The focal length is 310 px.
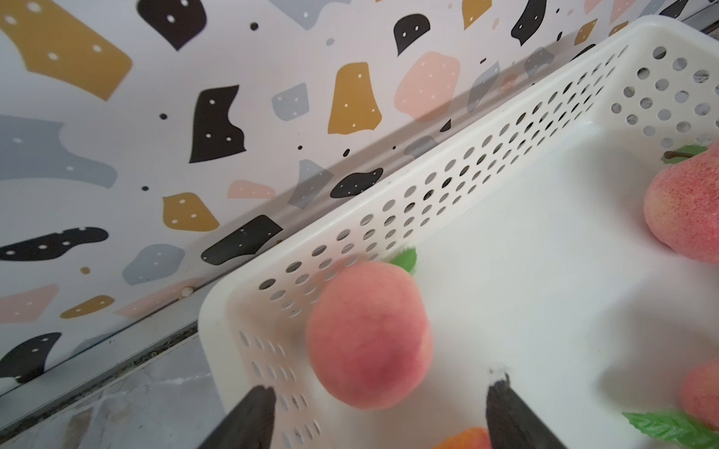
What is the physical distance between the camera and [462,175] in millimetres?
196

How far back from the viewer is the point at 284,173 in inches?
8.34

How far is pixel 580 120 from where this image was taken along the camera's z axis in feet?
0.82

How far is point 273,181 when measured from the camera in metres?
0.21

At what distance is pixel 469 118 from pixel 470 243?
11.7 centimetres

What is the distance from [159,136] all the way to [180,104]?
0.02 m

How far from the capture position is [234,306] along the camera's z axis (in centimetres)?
14.6

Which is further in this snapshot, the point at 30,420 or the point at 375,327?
the point at 30,420

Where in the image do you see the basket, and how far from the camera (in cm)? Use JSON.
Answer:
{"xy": [471, 161], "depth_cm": 19.0}

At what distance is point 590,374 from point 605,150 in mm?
170

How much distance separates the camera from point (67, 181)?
148 mm

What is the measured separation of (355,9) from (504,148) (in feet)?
0.41

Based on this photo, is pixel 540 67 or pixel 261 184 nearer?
pixel 261 184

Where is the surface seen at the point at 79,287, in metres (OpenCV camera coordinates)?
(-0.162, 0.034, 0.193)

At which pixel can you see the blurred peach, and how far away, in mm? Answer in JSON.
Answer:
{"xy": [370, 333], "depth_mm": 141}

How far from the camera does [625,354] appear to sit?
0.591 ft

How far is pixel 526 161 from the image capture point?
0.792 ft

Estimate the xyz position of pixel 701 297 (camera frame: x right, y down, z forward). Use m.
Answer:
(0.226, 0.045, 0.189)

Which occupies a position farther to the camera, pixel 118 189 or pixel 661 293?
pixel 661 293
